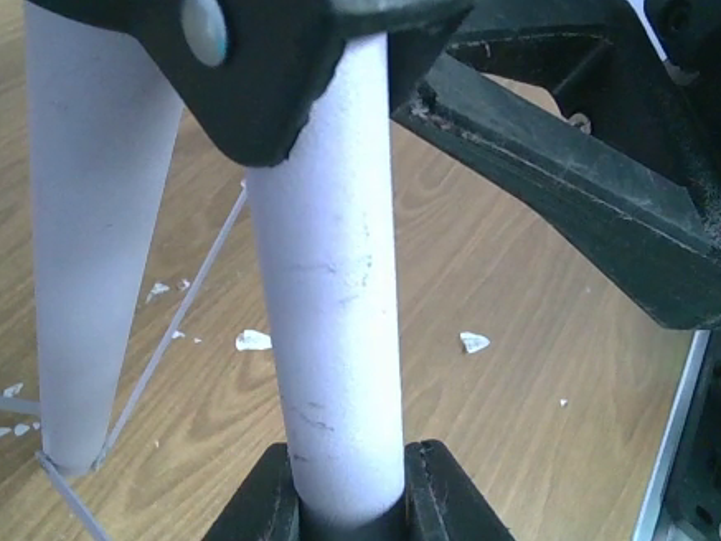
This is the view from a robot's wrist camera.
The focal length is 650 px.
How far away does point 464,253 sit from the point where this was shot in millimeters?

384 mm

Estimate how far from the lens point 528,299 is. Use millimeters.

386 mm

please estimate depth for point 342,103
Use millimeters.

54 mm

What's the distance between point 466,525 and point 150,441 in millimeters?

227 mm

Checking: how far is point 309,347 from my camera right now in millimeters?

65 mm

